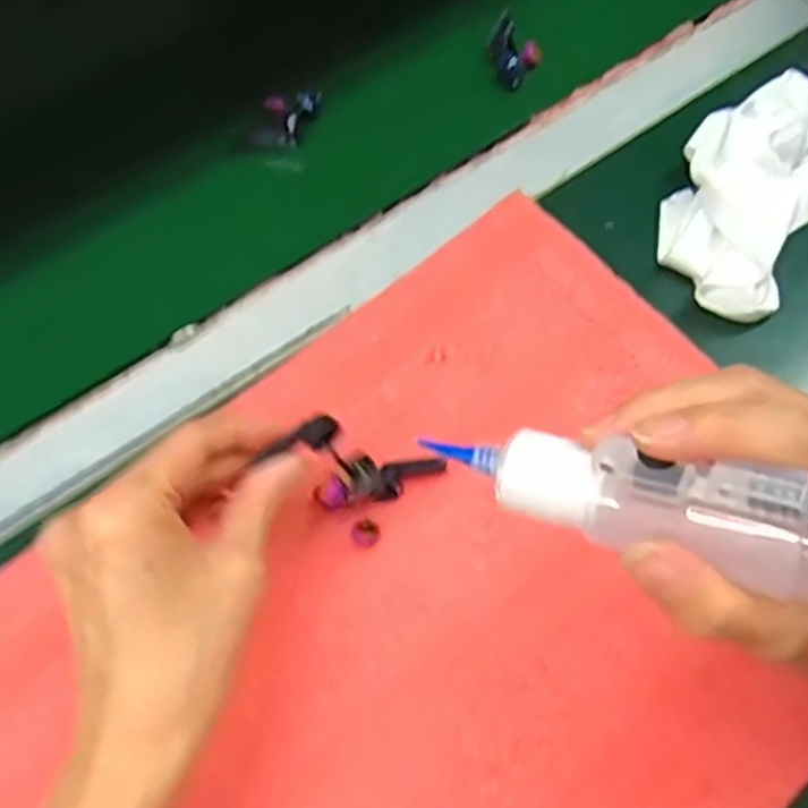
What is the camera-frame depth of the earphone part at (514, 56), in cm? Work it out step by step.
Edges: (496, 23), (535, 69)
Physical span across the line of sight ≈ 3.5 cm
Span in pixels = √((535 - 496)² + (69 - 23)²) = 60 px
Focal length ≈ 840 px
Distance from the camera = focal length × physical span / span in pixels = 840 × 3.5 / 60 = 49.0 cm
